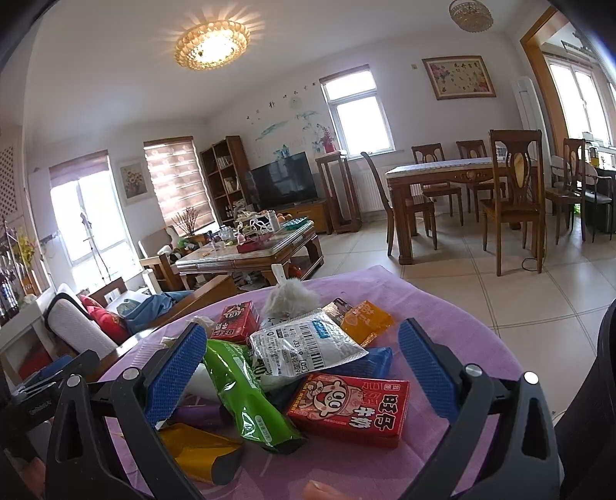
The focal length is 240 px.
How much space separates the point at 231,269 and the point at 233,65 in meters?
2.948

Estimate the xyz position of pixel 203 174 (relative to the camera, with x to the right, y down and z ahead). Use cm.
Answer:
(-198.9, -168.5, 429.8)

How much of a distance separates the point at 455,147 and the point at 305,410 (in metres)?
3.527

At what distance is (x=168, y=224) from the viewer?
3.685 m

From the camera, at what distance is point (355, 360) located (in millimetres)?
211

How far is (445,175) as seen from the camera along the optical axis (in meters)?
1.473

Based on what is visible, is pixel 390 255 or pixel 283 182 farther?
pixel 283 182

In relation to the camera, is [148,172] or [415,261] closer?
[415,261]

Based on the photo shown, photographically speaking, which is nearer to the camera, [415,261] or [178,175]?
[415,261]

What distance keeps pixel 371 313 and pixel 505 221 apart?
1.617m

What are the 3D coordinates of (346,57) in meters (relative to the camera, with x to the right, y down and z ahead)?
(0.674, -3.057, 2.614)

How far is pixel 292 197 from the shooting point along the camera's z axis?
12.132ft

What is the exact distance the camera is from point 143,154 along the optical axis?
319.2 cm

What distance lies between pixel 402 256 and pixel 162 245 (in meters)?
3.546

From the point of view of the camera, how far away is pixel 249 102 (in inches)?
143.25

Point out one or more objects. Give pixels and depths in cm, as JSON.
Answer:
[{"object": "orange packet", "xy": [366, 319], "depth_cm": 26.9}, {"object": "white fluffy wad", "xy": [291, 296], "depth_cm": 31.3}, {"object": "white barcode pouch", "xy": [304, 346], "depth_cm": 23.1}, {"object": "red milk box", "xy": [350, 408], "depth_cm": 15.6}, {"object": "green wrapper", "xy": [246, 396], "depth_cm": 17.2}]

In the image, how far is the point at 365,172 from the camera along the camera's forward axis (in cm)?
326.7

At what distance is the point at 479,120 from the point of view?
214.5cm
